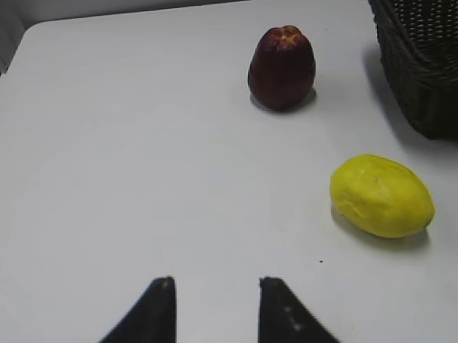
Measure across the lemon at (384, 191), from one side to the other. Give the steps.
Actual size ~ 5.9 cm
Edges: (365, 231), (399, 163)
Apparent size = sqrt((399 - 365)**2 + (231 - 163)**2) = 76 px
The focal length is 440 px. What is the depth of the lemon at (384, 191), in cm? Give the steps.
Distance from the camera = focal length * actual size / apparent size = 440 * 5.9 / 76 = 34.2 cm
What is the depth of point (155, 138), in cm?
46.0
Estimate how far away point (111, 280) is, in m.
0.361
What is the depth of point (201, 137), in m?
0.456
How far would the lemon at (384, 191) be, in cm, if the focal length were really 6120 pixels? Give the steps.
Distance from the camera = focal length * actual size / apparent size = 6120 * 5.9 / 76 = 475.1 cm
